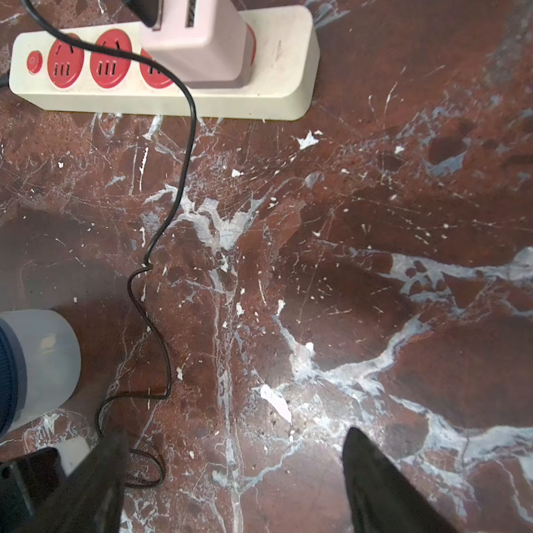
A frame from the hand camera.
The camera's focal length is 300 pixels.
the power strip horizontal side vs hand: left
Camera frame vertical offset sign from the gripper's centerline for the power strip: up
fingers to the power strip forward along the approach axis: 187 mm
